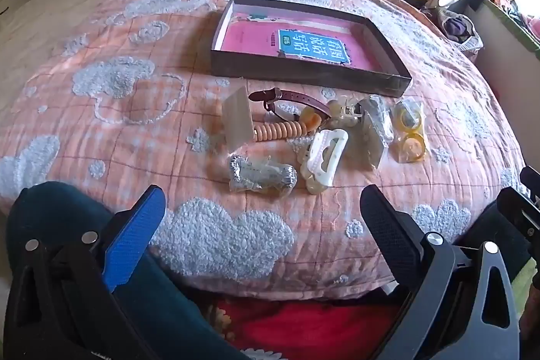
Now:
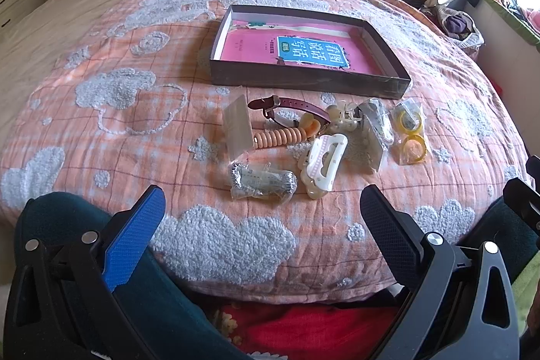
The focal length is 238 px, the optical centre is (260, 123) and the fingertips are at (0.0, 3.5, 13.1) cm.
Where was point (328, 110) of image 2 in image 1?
[329, 105]
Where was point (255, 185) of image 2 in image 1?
[254, 179]
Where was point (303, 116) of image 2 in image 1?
[304, 110]
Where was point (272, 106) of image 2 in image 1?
[273, 99]
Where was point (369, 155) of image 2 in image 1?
[369, 152]
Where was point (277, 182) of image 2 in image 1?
[277, 175]
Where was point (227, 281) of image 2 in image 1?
[223, 276]
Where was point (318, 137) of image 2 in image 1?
[318, 131]
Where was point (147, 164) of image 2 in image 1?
[143, 155]
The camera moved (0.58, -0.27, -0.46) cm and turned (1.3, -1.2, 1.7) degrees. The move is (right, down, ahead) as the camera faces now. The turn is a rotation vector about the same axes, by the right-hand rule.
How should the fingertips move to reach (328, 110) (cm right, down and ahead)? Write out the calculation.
In image 1: (329, 105)
Lens distortion: small
With the camera's turn undone = (329, 105) rotated by (-1.3, 1.2, -1.7) degrees = (334, 108)
Parallax in x = 334 − 328 = 6 px, too small to triangulate
Estimated depth ≈ 29.6 cm
Right of the camera ≈ 8.7 cm
Down from the camera ≈ -1.6 cm
Offset = (right, down, depth) − fingertips = (8.7, -1.6, 29.6) − (0.0, 3.5, 13.1) = (8.7, -5.1, 16.5) cm
Is that point where the fingertips would close? no
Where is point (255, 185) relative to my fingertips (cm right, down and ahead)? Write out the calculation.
In image 1: (254, 179)
Lens distortion: small
With the camera's turn undone = (254, 179) rotated by (-1.3, 1.2, -1.7) degrees = (261, 185)
Parallax in x = 261 − 255 = 6 px, too small to triangulate
Estimated depth ≈ 22.4 cm
Right of the camera ≈ -0.5 cm
Down from the camera ≈ 6.0 cm
Offset = (right, down, depth) − fingertips = (-0.5, 6.0, 22.4) − (0.0, 3.5, 13.1) = (-0.5, 2.5, 9.3) cm
Is that point where the fingertips would close? no
